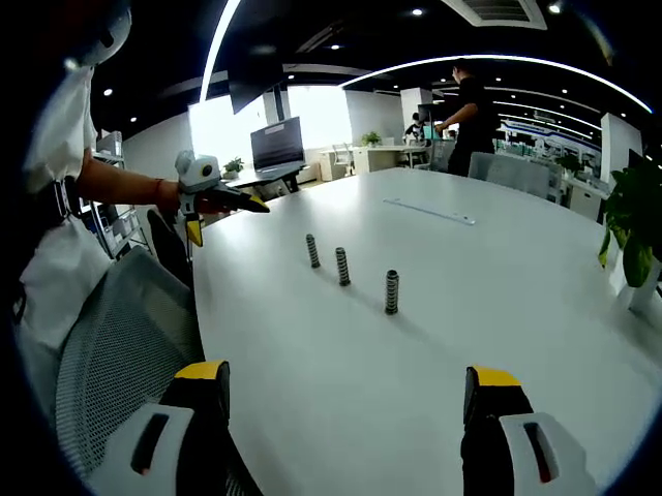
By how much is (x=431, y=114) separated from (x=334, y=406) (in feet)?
13.660

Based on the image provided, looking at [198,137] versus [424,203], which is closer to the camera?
[424,203]

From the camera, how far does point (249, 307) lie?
0.304 metres

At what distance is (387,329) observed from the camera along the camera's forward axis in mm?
243

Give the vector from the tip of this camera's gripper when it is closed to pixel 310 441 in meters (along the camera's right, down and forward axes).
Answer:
(-0.031, 0.091, 0.015)

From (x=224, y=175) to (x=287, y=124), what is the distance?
7.866ft

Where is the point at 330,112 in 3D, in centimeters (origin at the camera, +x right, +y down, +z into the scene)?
(-26.3, -350.0, 418.5)

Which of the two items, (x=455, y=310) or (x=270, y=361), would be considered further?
(x=455, y=310)

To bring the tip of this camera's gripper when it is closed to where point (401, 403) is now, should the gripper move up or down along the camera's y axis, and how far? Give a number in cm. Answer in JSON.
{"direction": "down", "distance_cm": 6.5}

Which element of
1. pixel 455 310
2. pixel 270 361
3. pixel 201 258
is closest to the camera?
pixel 270 361

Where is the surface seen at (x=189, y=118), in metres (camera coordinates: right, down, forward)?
(-2.822, -2.699, 2.646)

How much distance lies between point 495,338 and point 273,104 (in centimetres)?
493.3

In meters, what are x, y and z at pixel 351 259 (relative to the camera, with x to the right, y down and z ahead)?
(0.016, -0.006, 0.381)

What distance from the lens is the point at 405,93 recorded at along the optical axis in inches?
169.36

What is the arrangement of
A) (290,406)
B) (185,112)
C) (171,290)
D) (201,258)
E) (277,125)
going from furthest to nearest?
(185,112) → (277,125) → (201,258) → (171,290) → (290,406)

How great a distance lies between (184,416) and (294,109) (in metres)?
5.092

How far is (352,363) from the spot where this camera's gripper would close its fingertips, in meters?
0.094

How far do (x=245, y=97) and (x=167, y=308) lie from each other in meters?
1.091

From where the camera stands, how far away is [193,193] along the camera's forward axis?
318mm

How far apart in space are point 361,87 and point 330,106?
1.165m

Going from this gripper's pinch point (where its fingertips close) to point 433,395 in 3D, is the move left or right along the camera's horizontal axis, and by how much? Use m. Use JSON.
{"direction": "right", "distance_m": 0.081}

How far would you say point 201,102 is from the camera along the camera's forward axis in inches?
103.60

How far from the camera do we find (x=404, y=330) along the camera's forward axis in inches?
9.33

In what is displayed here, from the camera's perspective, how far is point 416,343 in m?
0.218

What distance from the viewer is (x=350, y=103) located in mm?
4307

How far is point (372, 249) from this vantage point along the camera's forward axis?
0.404 m

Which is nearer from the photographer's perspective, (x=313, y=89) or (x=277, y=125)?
(x=277, y=125)
